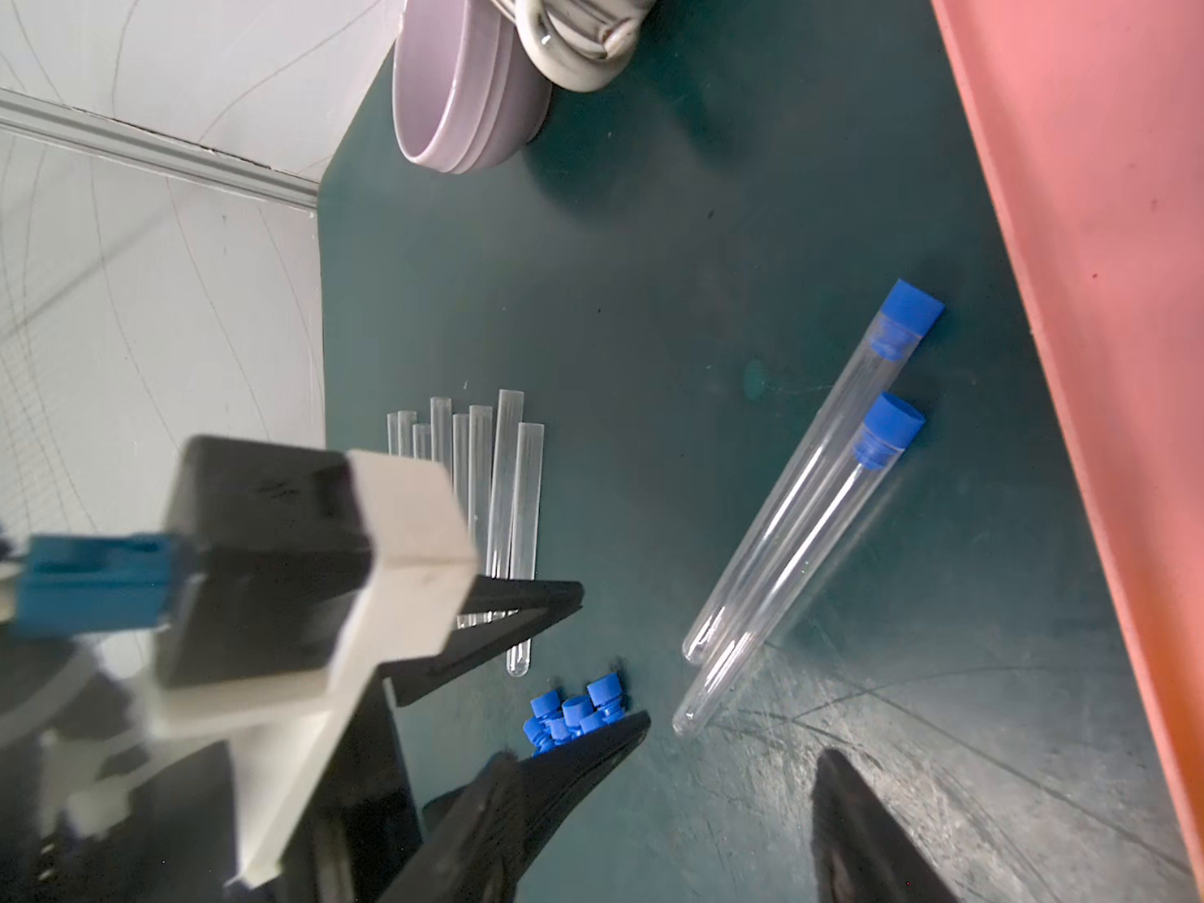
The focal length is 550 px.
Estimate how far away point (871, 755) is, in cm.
18.7
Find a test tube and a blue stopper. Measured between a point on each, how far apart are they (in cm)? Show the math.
Test tube: at (906, 316), depth ≈ 17.1 cm
Blue stopper: at (895, 421), depth ≈ 17.2 cm
Difference in the image plane ≈ 3.1 cm
Depth difference = 17.2 - 17.1 = 0.1 cm
Straight-line distance = √(difference in the image plane² + depth difference²) = √(3.1² + 0.1²) = 3.1 cm
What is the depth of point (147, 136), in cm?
66.1
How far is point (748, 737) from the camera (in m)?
0.226
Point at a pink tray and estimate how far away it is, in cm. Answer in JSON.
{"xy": [1193, 258], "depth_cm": 12.8}
